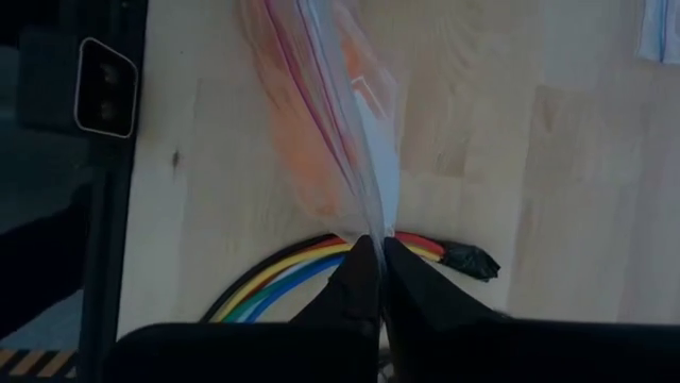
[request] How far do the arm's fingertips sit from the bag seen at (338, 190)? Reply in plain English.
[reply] approx 4.2 inches
